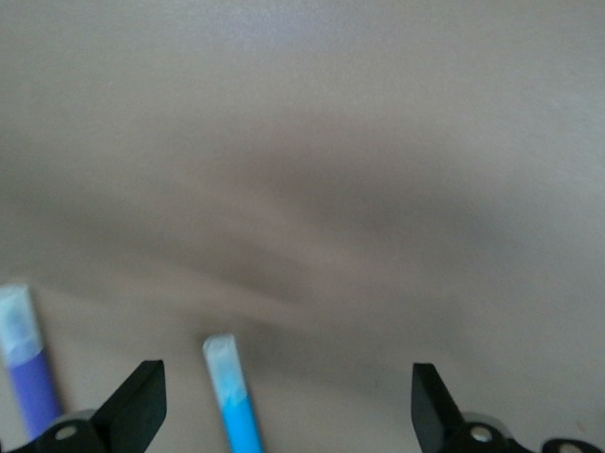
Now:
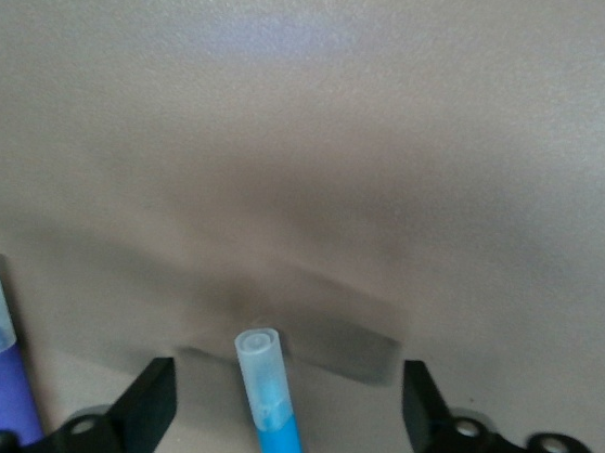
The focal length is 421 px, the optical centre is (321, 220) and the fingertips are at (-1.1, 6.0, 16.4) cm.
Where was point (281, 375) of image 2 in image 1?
[237, 369]
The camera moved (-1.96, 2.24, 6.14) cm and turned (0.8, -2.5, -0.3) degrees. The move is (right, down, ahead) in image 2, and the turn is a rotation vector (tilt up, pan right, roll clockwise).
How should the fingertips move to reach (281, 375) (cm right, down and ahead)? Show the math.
In image 1: (237, 369)
Lens distortion: small
Without the rotation = (237, 369) rotated by (-0.8, 2.5, 0.3) degrees = (255, 374)
Disparity in x = 255 - 281 = -26 px
Pixels from centre = 255 - 321 = -66 px
Depth = (focal length * move right - pixels from centre * move ahead) / disparity = (421 * (-1.96) - (-66) * 6.14) / (-26) = (-825.16 - (-405.24)) / (-26) = -419.92 / (-26) = 16.2 cm
Right of the camera = (x - centre x) * depth / focal length = (281 - 321) * 16.2 / 421 = -1.5 cm
Down from the camera = (y - centre y) * depth / focal length = (375 - 220) * 16.2 / 421 = 6.0 cm
From the fingertips = (right, down, depth) - fingertips = (-1.5, 6.0, 16.2) - (-1.1, 6.0, 16.4) = (-0.4, 0.0, -0.2) cm
Between the fingers? yes
